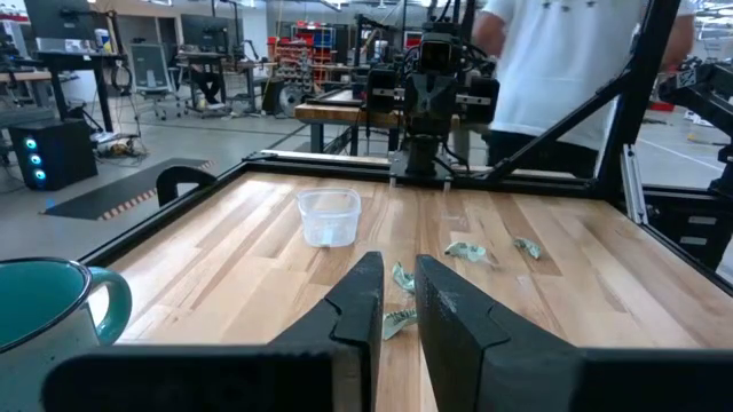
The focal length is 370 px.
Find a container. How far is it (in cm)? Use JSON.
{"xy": [337, 199], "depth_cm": 57.8}
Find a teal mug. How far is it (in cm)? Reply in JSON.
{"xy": [49, 332], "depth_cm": 21.0}
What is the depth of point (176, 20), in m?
4.580
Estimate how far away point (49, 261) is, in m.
0.259
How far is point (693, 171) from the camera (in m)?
3.203
